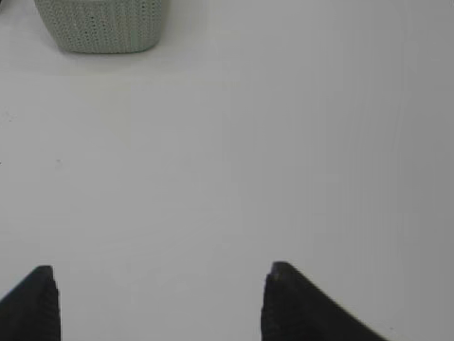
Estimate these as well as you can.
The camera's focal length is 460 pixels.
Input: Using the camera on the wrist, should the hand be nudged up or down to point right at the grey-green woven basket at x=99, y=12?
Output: Direction: up.
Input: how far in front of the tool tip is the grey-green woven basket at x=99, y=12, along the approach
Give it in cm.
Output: 40.6cm ahead.
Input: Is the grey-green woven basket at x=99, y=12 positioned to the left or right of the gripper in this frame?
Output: Left, judging by the image.
